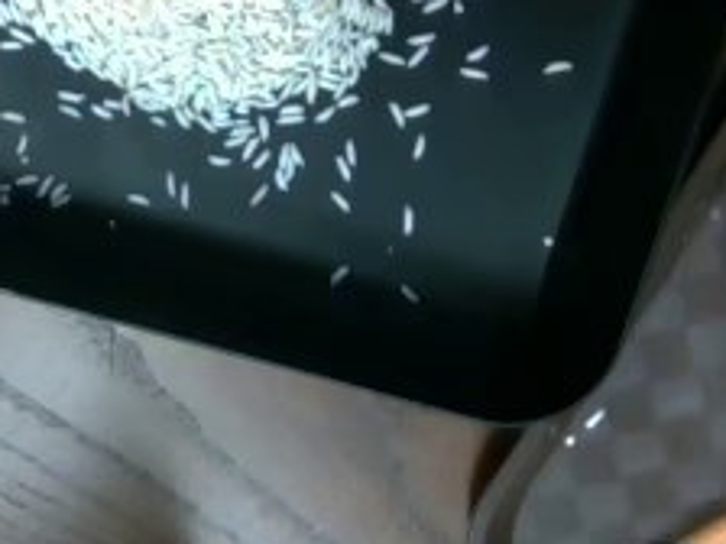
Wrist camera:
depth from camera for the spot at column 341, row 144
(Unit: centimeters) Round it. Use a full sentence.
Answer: The z-distance from the camera to the spot at column 341, row 144 is 27 cm.
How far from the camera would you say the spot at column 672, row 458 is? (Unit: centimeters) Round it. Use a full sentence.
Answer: The spot at column 672, row 458 is at a depth of 30 cm.
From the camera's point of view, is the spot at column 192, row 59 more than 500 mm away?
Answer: No
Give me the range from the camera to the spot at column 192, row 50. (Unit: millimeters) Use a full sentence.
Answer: Looking through the camera, the spot at column 192, row 50 is about 265 mm away.
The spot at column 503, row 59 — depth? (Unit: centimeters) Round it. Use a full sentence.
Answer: The distance from the camera to the spot at column 503, row 59 is 27 cm.
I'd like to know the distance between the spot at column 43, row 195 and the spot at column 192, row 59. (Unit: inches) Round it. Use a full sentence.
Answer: The distance of the spot at column 43, row 195 from the spot at column 192, row 59 is about 2 in.
